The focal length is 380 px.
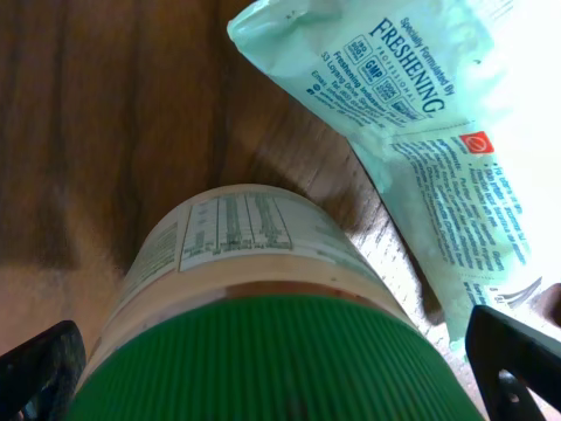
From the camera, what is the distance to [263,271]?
70mm

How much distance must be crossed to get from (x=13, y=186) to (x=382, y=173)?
0.107 meters

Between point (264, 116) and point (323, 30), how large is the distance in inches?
1.29

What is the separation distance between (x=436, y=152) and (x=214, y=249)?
2.21 inches

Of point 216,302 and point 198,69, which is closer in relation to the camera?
point 216,302

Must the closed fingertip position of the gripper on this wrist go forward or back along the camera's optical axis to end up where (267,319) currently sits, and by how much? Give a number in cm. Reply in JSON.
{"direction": "back", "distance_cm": 3.5}

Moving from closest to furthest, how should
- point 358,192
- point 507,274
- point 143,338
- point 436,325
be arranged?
point 143,338
point 507,274
point 358,192
point 436,325

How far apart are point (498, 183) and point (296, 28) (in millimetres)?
57

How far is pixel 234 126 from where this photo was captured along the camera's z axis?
108mm

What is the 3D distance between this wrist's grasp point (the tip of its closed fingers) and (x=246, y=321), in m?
0.039

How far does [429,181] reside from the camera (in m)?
0.098

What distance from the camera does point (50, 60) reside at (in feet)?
0.316

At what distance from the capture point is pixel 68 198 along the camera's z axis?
0.355ft

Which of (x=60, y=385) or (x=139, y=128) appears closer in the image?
(x=60, y=385)

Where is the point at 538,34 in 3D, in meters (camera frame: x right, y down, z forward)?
(0.048, -0.033, 0.072)

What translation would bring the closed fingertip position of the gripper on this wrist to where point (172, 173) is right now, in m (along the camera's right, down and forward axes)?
(-0.028, -0.045, 0.015)

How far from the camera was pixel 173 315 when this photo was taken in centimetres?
6.3

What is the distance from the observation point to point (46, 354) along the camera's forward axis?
76mm

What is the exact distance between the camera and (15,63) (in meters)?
0.095

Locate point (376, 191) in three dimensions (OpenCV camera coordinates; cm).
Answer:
(3.0, -0.6, 11.9)

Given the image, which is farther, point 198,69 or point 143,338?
point 198,69

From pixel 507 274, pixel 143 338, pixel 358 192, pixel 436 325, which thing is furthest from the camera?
pixel 436 325

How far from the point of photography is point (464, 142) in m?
0.083

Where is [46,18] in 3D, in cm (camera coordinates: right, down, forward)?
(-6.0, -4.9, 9.3)

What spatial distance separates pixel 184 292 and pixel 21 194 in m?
0.072

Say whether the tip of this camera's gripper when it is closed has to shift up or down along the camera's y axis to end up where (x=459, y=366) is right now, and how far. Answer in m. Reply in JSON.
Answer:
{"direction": "down", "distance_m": 0.025}
